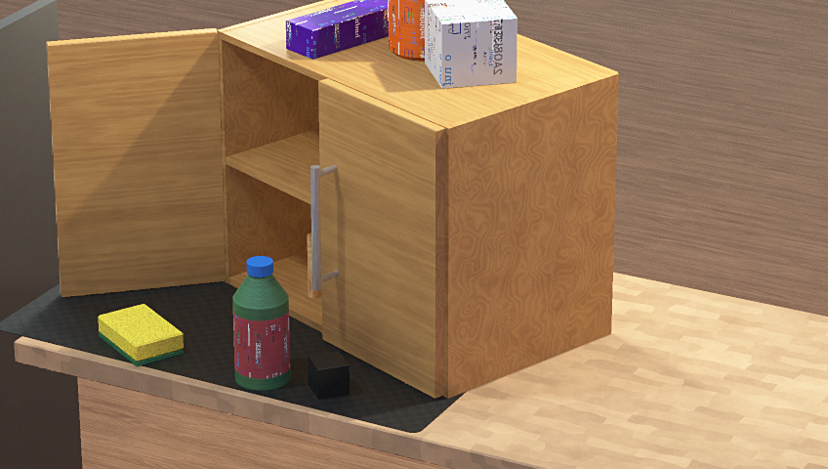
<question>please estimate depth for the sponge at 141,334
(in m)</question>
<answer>3.35m</answer>
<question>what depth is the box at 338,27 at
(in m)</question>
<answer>3.34m</answer>
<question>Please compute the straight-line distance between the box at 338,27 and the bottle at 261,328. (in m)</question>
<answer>0.37m</answer>
